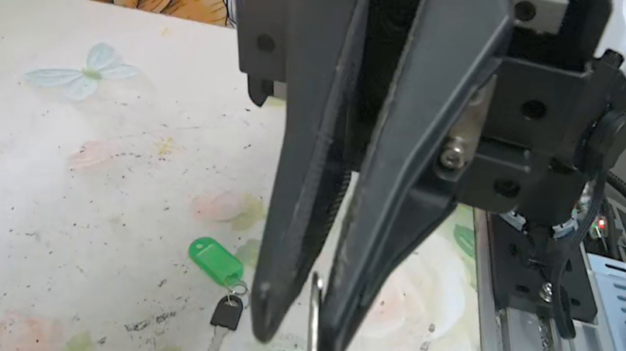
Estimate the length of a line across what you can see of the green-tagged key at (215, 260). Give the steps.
Actual span ≈ 4.8 cm
Edges: (193, 241), (240, 281)
Span in the image = √((240 − 193)² + (281 − 241)²) = 62 px
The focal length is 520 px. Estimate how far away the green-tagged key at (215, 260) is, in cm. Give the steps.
Depth = focal length × actual span / span in the image = 520 × 4.8 / 62 = 40.3 cm
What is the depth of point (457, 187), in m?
0.154
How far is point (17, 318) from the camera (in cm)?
33.7
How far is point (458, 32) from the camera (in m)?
0.119
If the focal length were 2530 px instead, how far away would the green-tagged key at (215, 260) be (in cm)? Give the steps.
Depth = focal length × actual span / span in the image = 2530 × 4.8 / 62 = 195.9 cm
